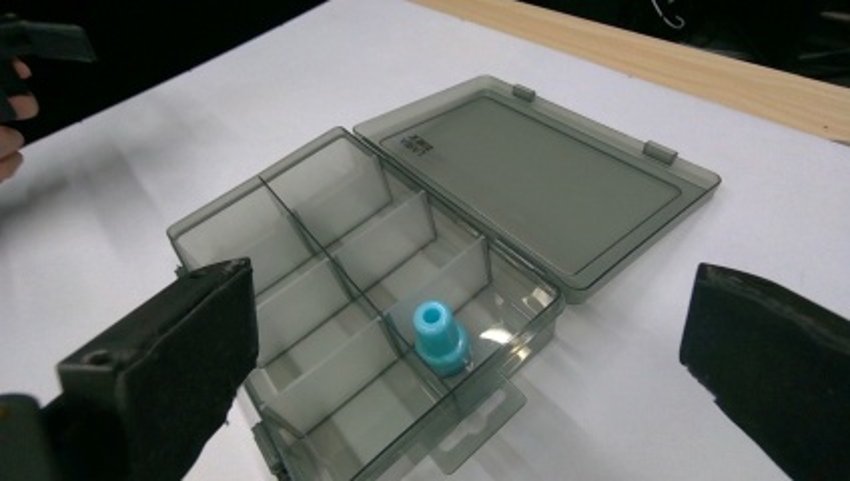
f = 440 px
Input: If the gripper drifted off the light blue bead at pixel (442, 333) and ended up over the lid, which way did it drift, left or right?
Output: right
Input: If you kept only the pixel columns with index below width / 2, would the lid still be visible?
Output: no
